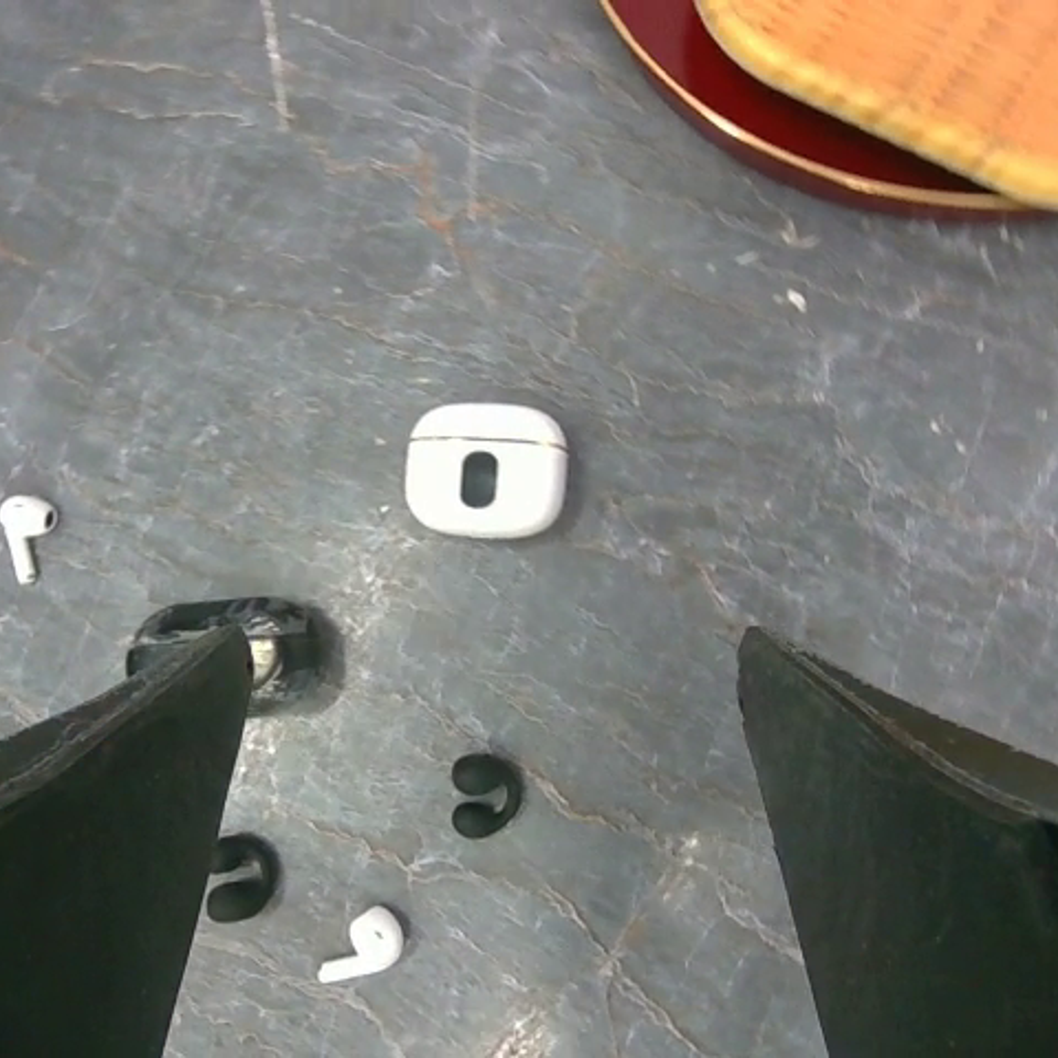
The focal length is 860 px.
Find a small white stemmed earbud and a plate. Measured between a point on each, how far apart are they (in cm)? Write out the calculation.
Small white stemmed earbud: pixel (378, 935), depth ≈ 26.9 cm
Plate: pixel (783, 137), depth ≈ 29.5 cm
Offset across the image ≈ 29.6 cm
Depth offset = 29.5 - 26.9 = 2.6 cm
Total distance = √(offset across the image² + depth offset²) = √(29.6² + 2.6²) = 29.7 cm
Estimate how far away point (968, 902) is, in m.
0.077
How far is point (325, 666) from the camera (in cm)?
29.9
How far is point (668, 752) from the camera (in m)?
0.279
